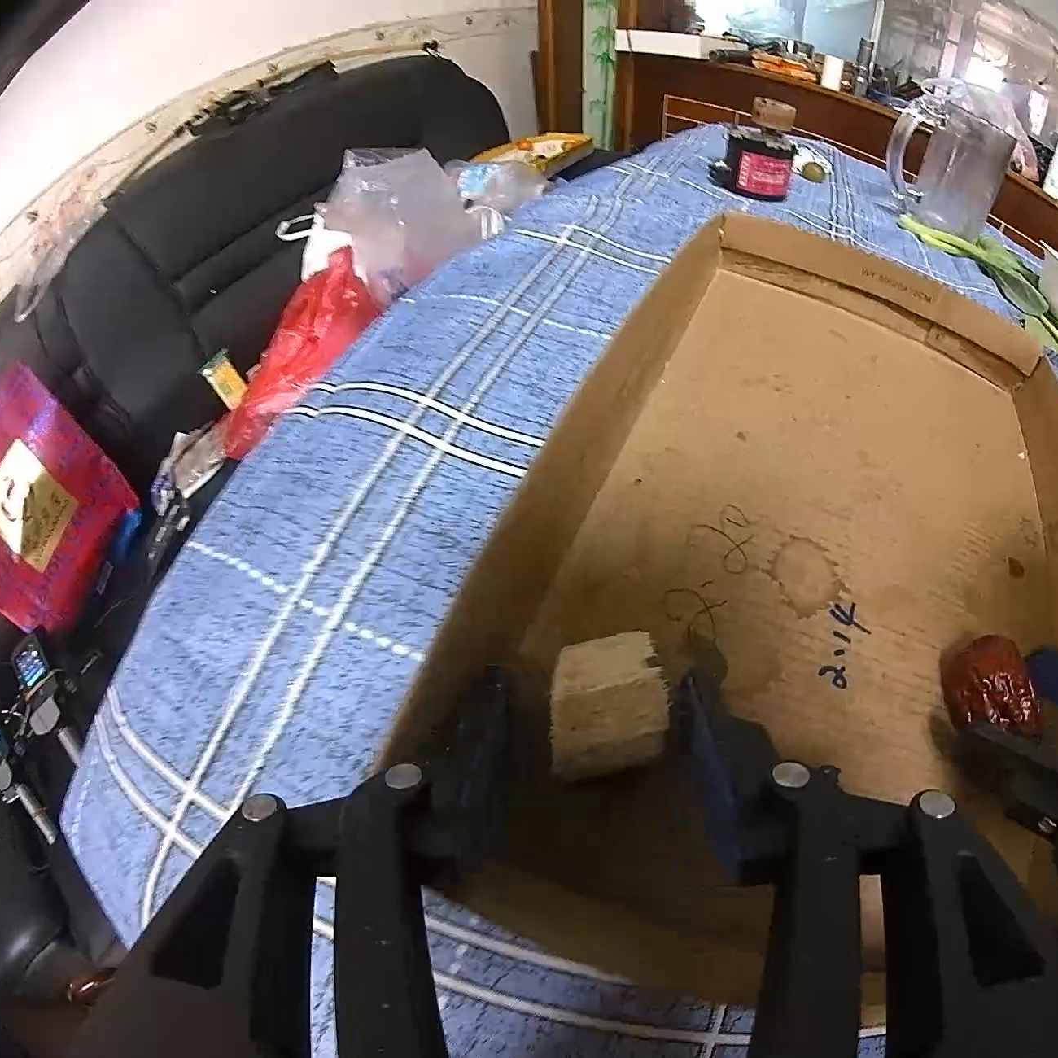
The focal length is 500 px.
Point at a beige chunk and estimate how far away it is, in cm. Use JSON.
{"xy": [606, 692], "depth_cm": 10.3}
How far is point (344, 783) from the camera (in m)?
0.110
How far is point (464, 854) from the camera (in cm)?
6.5
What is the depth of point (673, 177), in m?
0.309
